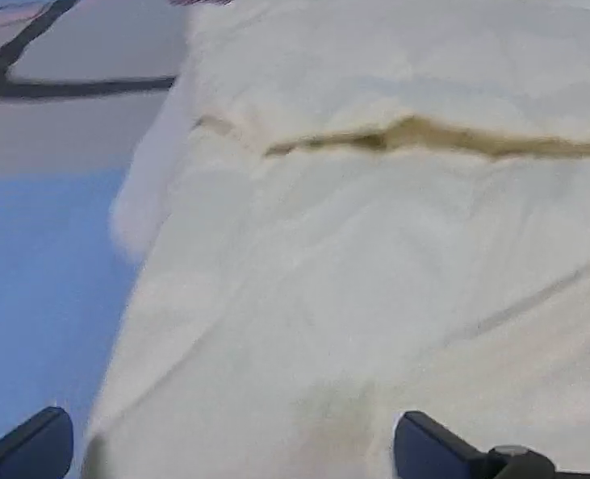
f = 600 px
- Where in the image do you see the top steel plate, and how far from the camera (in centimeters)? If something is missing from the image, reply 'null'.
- null
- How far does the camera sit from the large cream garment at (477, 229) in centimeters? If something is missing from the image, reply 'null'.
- 24.2 centimetres
